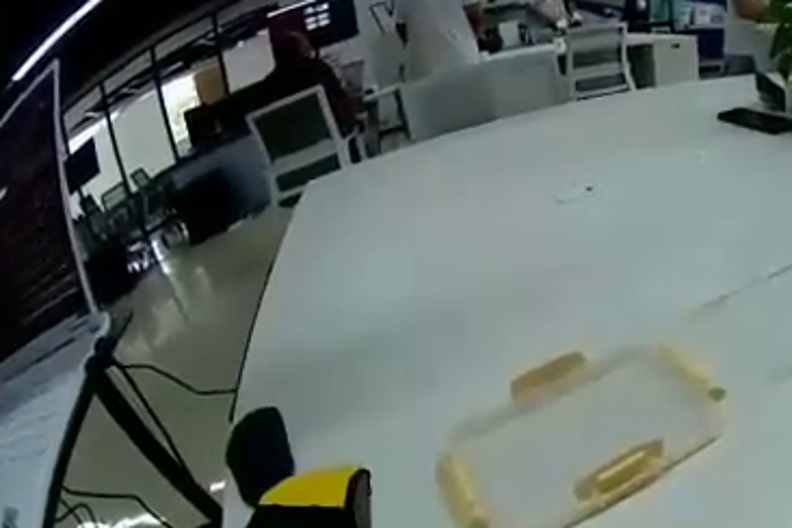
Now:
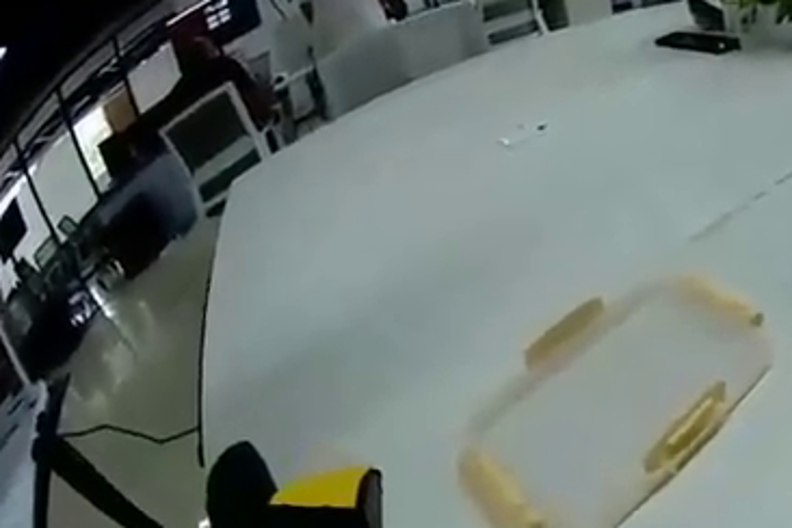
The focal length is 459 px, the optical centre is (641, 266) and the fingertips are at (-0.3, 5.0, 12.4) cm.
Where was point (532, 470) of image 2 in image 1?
[490, 479]
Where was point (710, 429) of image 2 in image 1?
[645, 477]
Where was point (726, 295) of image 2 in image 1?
[694, 369]
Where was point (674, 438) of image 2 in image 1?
[603, 476]
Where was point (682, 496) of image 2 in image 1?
[606, 527]
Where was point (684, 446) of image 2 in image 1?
[617, 486]
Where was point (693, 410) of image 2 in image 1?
[624, 457]
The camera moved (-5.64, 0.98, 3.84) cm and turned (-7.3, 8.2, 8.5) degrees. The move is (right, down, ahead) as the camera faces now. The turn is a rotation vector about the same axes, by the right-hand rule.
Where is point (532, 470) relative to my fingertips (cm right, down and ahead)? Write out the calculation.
In image 1: (490, 479)
Lens distortion: too large to triangulate
Depth by eye ≈ 22.9 cm
Right of the camera ≈ -6.0 cm
Down from the camera ≈ 11.1 cm
Offset = (right, down, depth) − fingertips = (-6.0, 11.1, 22.9) − (-0.3, 5.0, 12.4) = (-5.7, 6.1, 10.5) cm
Would closing now pinch that exact spot? no
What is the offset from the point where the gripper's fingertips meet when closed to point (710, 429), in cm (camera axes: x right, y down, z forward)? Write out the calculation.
In image 1: (645, 477)
Lens distortion: large, but it mostly cancels out here
Corrected for the turn = (645, 477) rotated by (7.3, -8.2, -8.5) degrees = (606, 413)
Disparity in x = 606 − 710 = -104 px
Pixels from centre = 606 − 641 = -35 px
Depth = (focal length × move right − pixels from centre × move ahead) ÷ disparity = (459 × (-5.64) − (-35) × 3.84) ÷ (-104) = (-2588.76 − (-134.4)) ÷ (-104) = -2454.36 ÷ (-104) = 23.6 cm
Right of the camera ≈ 3.8 cm
Down from the camera ≈ 8.9 cm
Offset = (right, down, depth) − fingertips = (3.8, 8.9, 23.6) − (-0.3, 5.0, 12.4) = (4.1, 3.9, 11.2) cm
Would closing now pinch that exact spot? no
